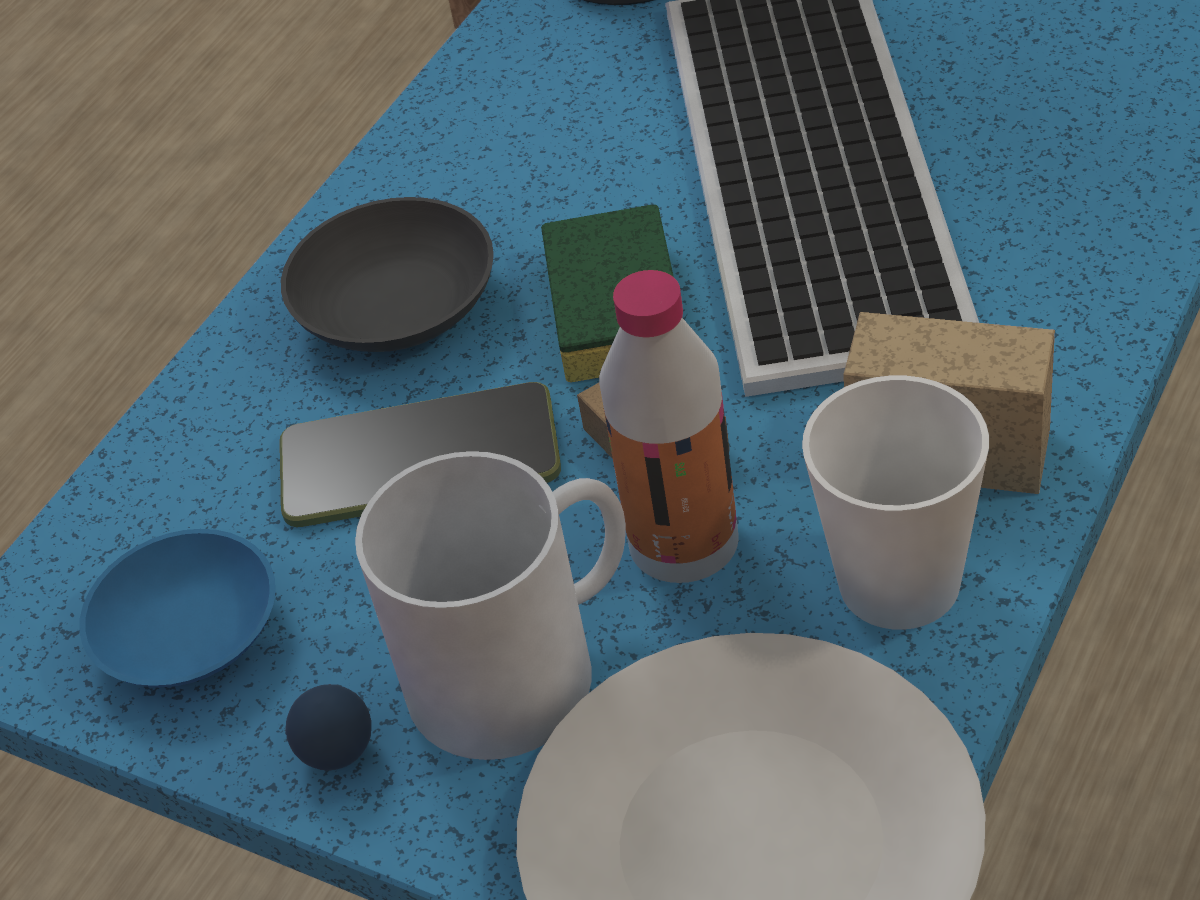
### the phone vs the mug at (502,638), which is further away
the phone

### I'm curious how wide the bottle is. (in inches) Round it.
approx. 2 in

### Who is nearer to the camera, the bottle or the sponge at (593,277)?
the bottle

